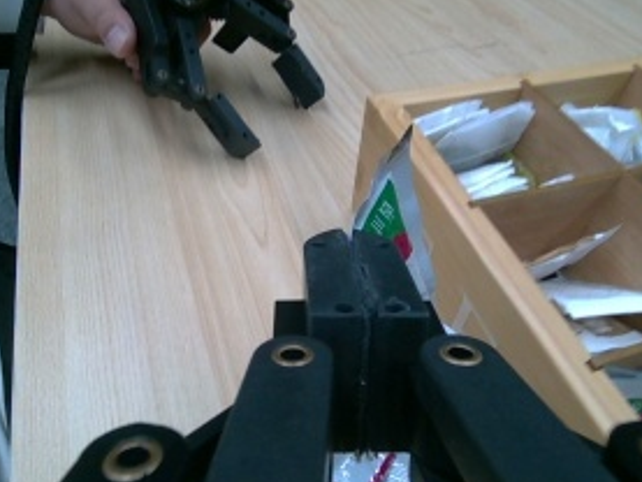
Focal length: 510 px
estimated depth of the box wall seen at (x=464, y=272) (mm): 188
depth at the spot at pixel (x=140, y=225) (mm): 275
d_depth(the spot at pixel (x=374, y=52), the spot at pixel (x=5, y=249)) (mm): 65
the spot at pixel (x=385, y=390) z distance from camera (mm): 80
